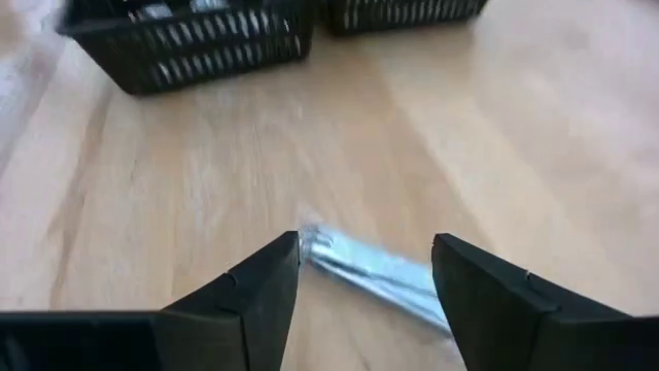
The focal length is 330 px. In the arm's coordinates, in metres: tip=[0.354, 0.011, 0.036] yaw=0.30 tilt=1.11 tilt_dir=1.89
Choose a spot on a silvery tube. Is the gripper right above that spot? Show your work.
Silvery tube: at (377, 275)
Where the gripper would land: (360, 290)
Offset right in the picture ≈ 0.007 m
Offset up in the picture ≈ 0.006 m
Picture right, in the arm's axes = (cos(yaw), sin(yaw)) = (cos(0.30), sin(0.30)) = (0.955, 0.296)
Picture up, in the arm's axes = (-sin(yaw), cos(yaw)) = (-0.296, 0.955)
Move = offset right × picture right + offset up × picture up = 0.007 × (0.955, 0.296) + 0.006 × (-0.296, 0.955) = (0.005, 0.008) m
Target = tip + move = (0.354, 0.011) + (0.005, 0.008) = (0.359, 0.019) m
Length of the move = √(0.005² + 0.008²) = 0.009 m
Lined up (within 0.02 m)? 0.009 < 0.02, so yes
